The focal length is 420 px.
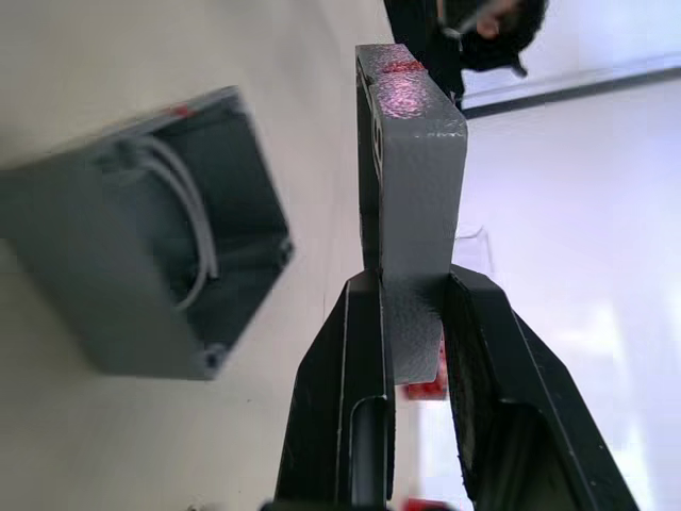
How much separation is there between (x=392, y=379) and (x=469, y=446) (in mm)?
17

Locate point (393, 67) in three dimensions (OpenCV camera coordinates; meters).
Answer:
(0.014, -0.049, 0.110)

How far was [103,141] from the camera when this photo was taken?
0.299 feet

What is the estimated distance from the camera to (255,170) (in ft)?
0.547

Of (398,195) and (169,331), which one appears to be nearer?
(398,195)

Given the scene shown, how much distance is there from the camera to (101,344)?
0.384 ft

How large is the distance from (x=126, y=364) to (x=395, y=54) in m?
0.124

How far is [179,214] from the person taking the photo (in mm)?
160

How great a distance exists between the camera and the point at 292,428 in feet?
0.193

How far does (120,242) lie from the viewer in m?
0.100

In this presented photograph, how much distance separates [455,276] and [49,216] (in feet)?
0.307

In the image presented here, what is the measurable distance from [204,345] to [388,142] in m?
0.090

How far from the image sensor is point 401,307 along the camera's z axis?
9.1 centimetres

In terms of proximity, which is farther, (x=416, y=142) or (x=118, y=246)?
(x=118, y=246)

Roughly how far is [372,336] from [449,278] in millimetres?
25

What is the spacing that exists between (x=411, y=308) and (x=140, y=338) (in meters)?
0.075

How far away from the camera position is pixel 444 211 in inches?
3.06

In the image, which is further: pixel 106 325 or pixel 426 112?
pixel 106 325

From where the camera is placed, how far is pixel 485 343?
0.065 meters

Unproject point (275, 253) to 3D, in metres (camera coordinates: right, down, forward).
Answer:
(-0.027, 0.001, 0.174)

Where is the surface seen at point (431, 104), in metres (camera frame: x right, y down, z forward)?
(0.018, -0.029, 0.080)
